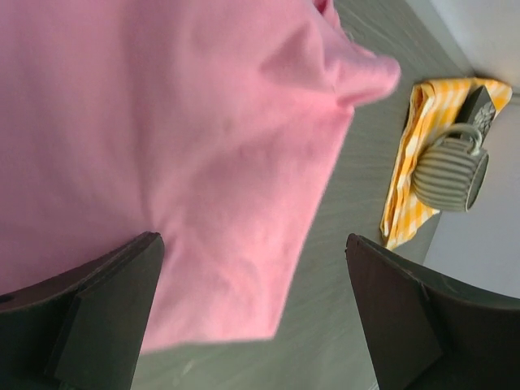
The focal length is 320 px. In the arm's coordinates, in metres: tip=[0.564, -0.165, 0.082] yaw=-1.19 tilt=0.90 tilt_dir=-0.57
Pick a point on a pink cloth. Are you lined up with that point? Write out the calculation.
Pink cloth: at (188, 121)
Spot straight below the gripper: (224, 221)
Gap right in the picture ≈ -0.012 m
Gap up in the picture ≈ 0.051 m
Picture right, in the arm's axes = (cos(yaw), sin(yaw)) = (cos(-1.19), sin(-1.19)) = (0.372, -0.928)
Picture up, in the arm's axes = (-sin(yaw), cos(yaw)) = (0.928, 0.372)
Move = gap right × picture right + gap up × picture up = -0.012 × (0.372, -0.928) + 0.051 × (0.928, 0.372) = (0.043, 0.030) m
Target = tip + move = (0.564, -0.165) + (0.043, 0.030) = (0.607, -0.135) m
Length of the move = √(0.043² + 0.030²) = 0.052 m
Lined up (within 0.02 m)? 0.052 ≥ 0.02, so no
